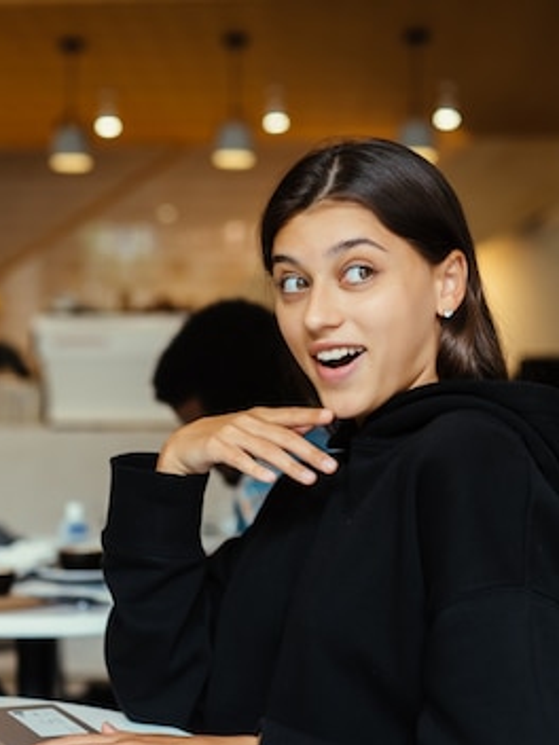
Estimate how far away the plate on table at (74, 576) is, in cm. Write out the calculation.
Endpoints: (36, 573), (103, 578)
True size ≈ 12.8 cm
Size in the image = √((103 - 36)² + (578 - 573)²) = 67 px
Focal length ≈ 1320 px
Distance = focal length · true size / size in the image = 1320 · 12.8 / 67 = 252.2 cm
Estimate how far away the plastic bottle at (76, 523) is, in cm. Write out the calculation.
Endpoints: (74, 500), (74, 546)
True size ≈ 11.0 cm
Size in the image = 546 - 500 = 46 px
Distance = focal length · true size / size in the image = 1320 · 11.0 / 46 = 315.7 cm
